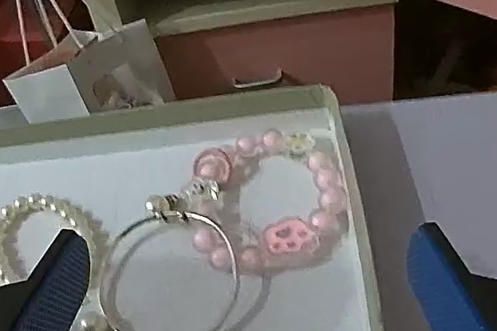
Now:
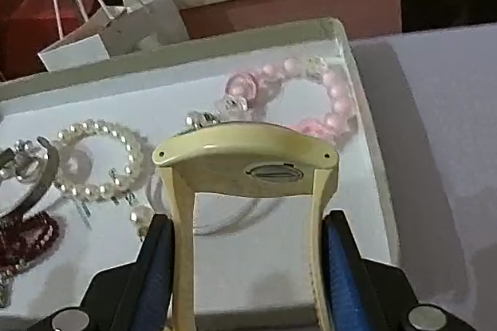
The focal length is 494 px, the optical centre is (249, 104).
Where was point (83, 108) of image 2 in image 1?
[36, 171]
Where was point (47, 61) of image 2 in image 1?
[13, 88]
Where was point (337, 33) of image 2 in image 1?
[327, 101]
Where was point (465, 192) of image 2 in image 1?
hidden
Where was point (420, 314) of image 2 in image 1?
on the gripper
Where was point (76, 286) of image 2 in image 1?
out of view
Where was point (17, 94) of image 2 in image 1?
out of view
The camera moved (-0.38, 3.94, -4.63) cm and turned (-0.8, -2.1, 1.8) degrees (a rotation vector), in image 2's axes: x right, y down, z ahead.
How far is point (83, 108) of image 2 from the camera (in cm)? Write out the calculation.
In image 1: (36, 171)
Lens distortion: too large to triangulate
Depth ≈ 34.0 cm
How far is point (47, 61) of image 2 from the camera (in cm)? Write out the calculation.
In image 1: (13, 88)
Lens distortion: too large to triangulate
Depth ≈ 62.5 cm
